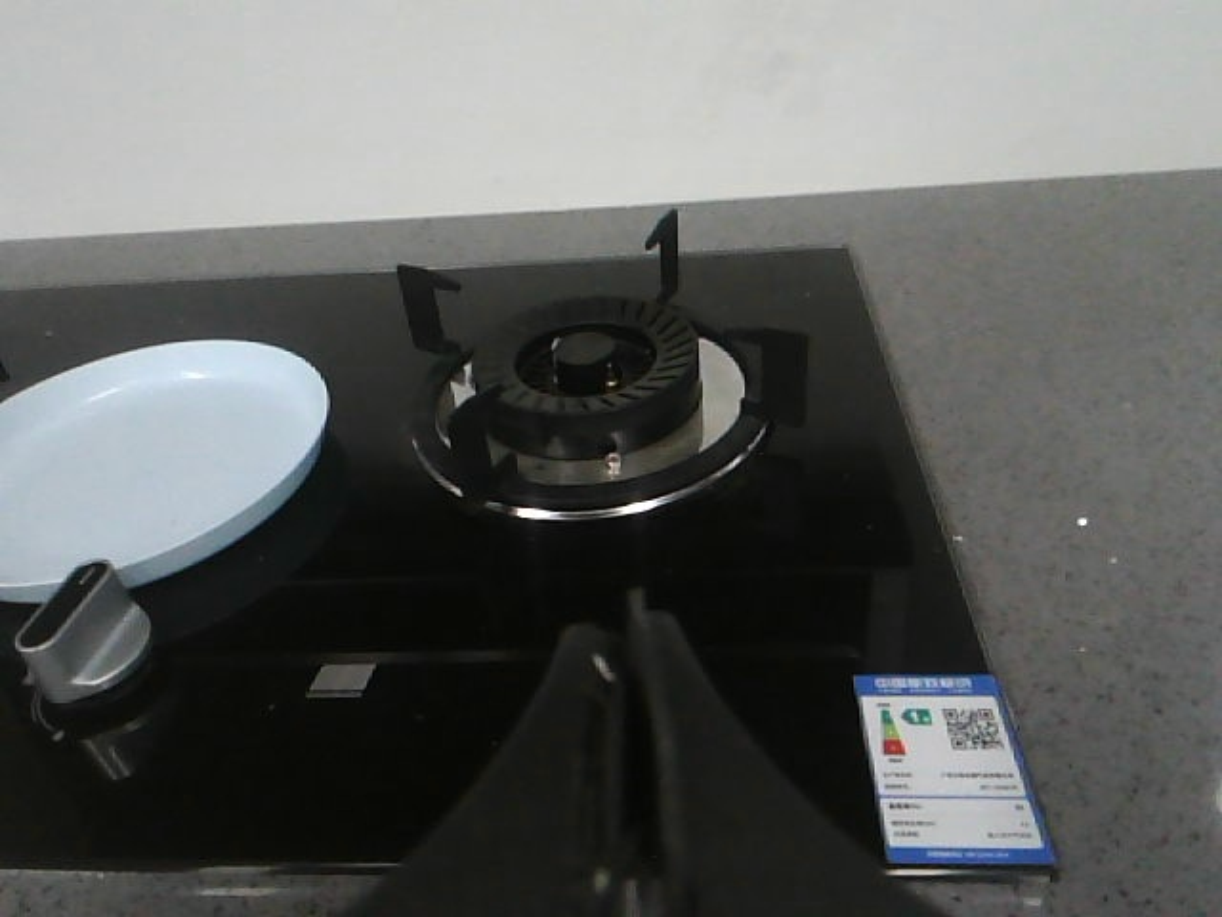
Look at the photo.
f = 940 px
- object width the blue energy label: 0.046 metres.
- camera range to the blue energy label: 0.288 metres.
